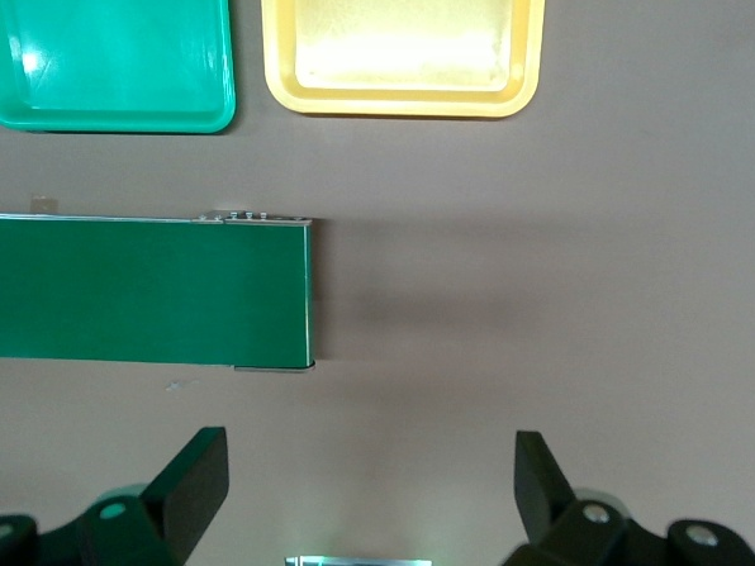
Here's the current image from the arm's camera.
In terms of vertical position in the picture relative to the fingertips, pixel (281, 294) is further up.
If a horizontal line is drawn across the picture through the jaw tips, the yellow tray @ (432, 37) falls above it.
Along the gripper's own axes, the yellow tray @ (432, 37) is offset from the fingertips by 2 inches to the right, 10 inches up and 14 inches forward.
